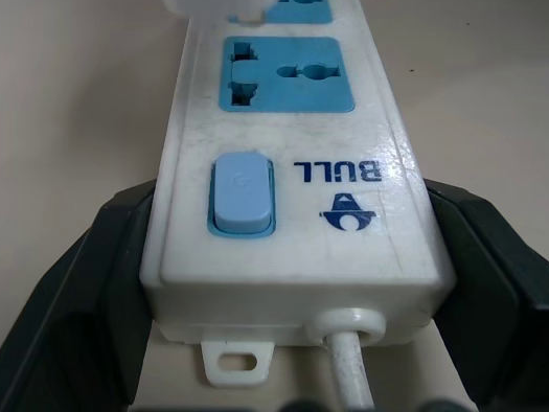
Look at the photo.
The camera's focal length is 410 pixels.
How much jaw opening does the light-blue switch at [242, 187] require?
11 millimetres
What distance is the power strip at [293, 231] from the camera at?
Options: 79 millimetres | 161 millimetres
79 millimetres
